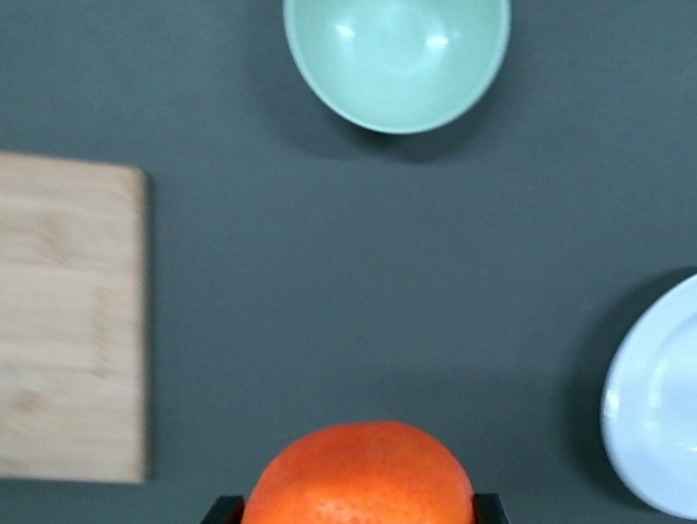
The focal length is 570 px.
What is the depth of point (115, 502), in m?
0.46
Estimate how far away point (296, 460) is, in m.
0.14
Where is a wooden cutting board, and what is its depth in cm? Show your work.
Pixel: (35, 393)
Endpoints: (34, 476), (35, 156)
Apparent size = √((35 − 34)² + (476 − 156)²) = 320 px
True size ≈ 23.8 cm
Depth = focal length × true size / apparent size = 570 × 23.8 / 320 = 42.4 cm
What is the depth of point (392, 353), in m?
0.45
